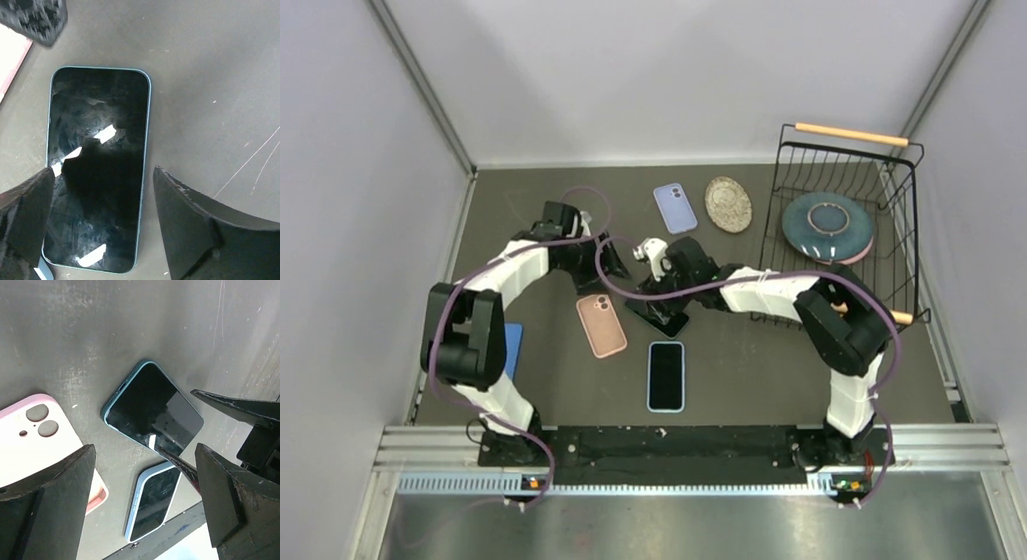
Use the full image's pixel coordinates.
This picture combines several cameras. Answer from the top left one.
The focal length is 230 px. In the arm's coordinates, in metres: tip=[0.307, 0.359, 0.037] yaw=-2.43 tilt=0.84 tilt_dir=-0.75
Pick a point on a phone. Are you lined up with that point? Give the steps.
Phone: at (98, 116)
Going straight down, the gripper lands at: (106, 169)
Error right in the picture ≈ -0.006 m
Error up in the picture ≈ 0.037 m
Picture right, in the arm's axes = (cos(yaw), sin(yaw)) = (cos(-2.43), sin(-2.43)) = (-0.757, -0.653)
Picture up, in the arm's axes = (-sin(yaw), cos(yaw)) = (0.653, -0.757)
Move = error right × picture right + error up × picture up = -0.006 × (-0.757, -0.653) + 0.037 × (0.653, -0.757) = (0.029, -0.024) m
Target = tip + move = (0.307, 0.359) + (0.029, -0.024) = (0.336, 0.335) m
Distance to move = √(0.029² + (-0.024)²) = 0.038 m
Lined up (within 0.02 m)? 0.038 ≥ 0.02, so no
